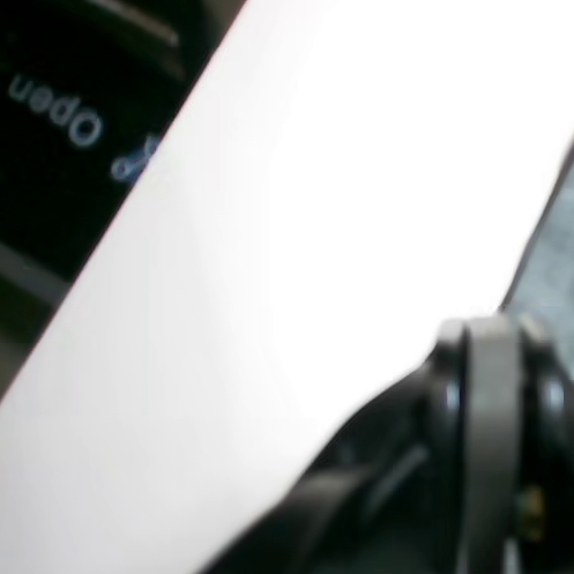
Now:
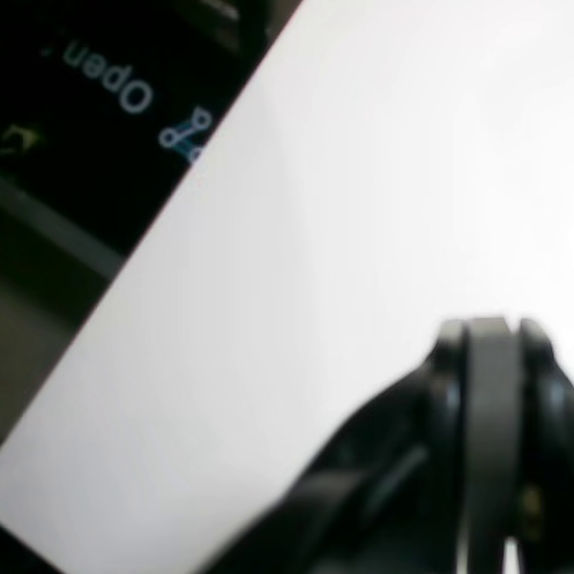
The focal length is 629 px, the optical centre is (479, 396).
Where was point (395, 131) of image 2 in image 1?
[303, 185]
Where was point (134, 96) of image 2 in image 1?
[83, 128]
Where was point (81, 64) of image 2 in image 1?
[27, 98]
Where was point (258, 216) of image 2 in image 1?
[171, 278]
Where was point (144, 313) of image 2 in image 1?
[63, 381]
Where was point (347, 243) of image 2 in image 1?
[259, 301]
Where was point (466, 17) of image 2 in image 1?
[368, 66]
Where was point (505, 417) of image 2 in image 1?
moved
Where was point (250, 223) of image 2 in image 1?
[163, 285]
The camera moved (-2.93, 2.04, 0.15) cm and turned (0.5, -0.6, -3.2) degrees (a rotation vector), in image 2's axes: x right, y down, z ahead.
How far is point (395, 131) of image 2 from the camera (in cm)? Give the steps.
In image 1: (303, 185)
Lens distortion: small
Without the rotation = (303, 185) rotated by (-0.5, 0.6, 3.2) degrees = (322, 182)
Parallax in x = 322 − 395 = -73 px
Pixels from centre = 322 − 479 = -157 px
Depth = (focal length × move right − pixels from centre × move ahead) / parallax = (629 × (-2.93) − (-157) × 0.15) / (-73) = (-1842.97 − (-23.55)) / (-73) = -1819.42 / (-73) = 24.9 cm
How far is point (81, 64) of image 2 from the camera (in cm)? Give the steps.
In image 1: (27, 98)
Lens distortion: small
Without the rotation = (27, 98) rotated by (-0.5, 0.6, 3.2) degrees = (56, 83)
Parallax in x = 56 − 81 = -25 px
Pixels from centre = 56 − 479 = -423 px
Depth = (focal length × move right − pixels from centre × move ahead) / parallax = (629 × (-2.93) − (-423) × 0.15) / (-25) = (-1842.97 − (-63.45)) / (-25) = -1779.52 / (-25) = 71.2 cm
